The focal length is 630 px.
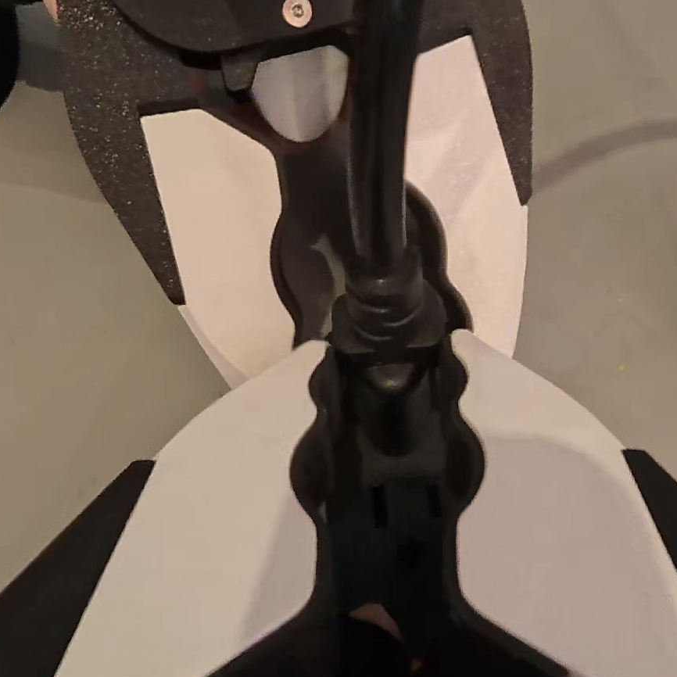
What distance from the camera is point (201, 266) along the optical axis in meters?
0.146

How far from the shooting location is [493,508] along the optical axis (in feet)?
0.273

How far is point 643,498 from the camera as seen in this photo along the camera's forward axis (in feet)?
0.273

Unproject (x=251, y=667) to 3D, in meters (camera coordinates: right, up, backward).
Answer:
(-0.009, -0.035, -0.066)

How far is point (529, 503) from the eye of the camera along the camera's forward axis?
8.4cm

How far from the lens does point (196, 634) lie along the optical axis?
69 mm

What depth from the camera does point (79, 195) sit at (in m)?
0.234

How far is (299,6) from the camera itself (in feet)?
0.446

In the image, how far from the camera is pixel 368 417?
0.462ft

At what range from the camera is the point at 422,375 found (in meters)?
0.132
